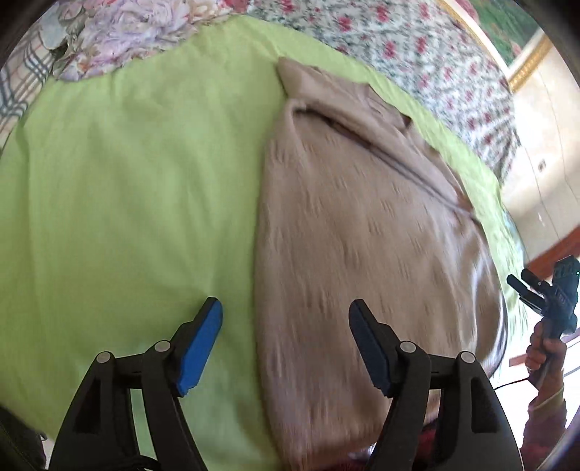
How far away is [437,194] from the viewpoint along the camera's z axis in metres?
0.335

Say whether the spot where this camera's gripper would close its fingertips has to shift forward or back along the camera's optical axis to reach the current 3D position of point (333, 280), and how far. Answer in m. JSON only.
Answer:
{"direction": "forward", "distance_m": 0.035}

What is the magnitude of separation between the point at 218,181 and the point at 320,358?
15.5 centimetres

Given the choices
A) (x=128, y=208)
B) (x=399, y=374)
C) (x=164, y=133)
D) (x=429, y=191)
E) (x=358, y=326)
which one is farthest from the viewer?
(x=429, y=191)

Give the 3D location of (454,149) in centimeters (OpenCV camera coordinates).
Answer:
(55.8, -30.8, 54.1)

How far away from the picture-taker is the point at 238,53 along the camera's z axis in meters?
0.279

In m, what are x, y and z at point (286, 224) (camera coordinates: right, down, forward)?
(-0.001, -0.013, 0.172)

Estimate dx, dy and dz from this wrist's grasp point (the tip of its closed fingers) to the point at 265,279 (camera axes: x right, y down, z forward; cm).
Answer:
(-1.4, -1.0, 1.6)

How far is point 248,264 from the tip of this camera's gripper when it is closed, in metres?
0.042

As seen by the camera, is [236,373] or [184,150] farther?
[184,150]

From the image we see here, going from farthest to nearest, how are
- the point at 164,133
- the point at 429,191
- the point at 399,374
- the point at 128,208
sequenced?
the point at 429,191
the point at 164,133
the point at 128,208
the point at 399,374

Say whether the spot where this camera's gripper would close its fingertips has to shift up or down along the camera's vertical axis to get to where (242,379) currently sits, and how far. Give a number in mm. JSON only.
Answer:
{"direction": "down", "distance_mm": 49}

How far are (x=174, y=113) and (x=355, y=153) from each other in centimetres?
22.2

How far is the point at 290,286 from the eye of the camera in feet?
0.491

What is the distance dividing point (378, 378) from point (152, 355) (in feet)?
0.283

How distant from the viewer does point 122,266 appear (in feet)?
0.377

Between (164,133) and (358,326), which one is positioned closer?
(358,326)

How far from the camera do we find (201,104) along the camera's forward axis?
201 mm

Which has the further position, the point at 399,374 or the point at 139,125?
the point at 139,125

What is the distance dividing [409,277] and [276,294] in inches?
5.72

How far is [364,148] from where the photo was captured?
0.924 feet

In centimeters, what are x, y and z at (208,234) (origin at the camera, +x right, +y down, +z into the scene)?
(-5.6, -0.5, 15.2)

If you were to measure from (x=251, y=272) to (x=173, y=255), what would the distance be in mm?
56

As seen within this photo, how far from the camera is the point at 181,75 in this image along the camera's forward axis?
0.212m

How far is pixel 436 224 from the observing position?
29.5 centimetres

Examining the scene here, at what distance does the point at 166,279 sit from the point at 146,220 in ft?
0.150

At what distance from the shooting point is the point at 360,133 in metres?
0.264
